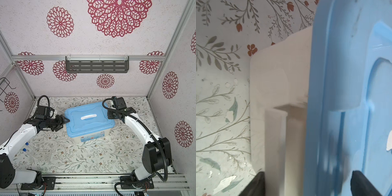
Euclidean distance the point at 237,153 to the point at 231,120 (m): 0.053
deeper of the point at 231,120 and the point at 363,73: point at 231,120
the point at 222,34 camera distance (m): 0.198
direct distance the point at 378,28–the point at 363,73 (m): 0.033
measured depth of the point at 232,9 (m): 0.200
more remote of the point at 237,153 and the point at 378,28: point at 237,153
depth to the point at 248,95 (m): 0.230
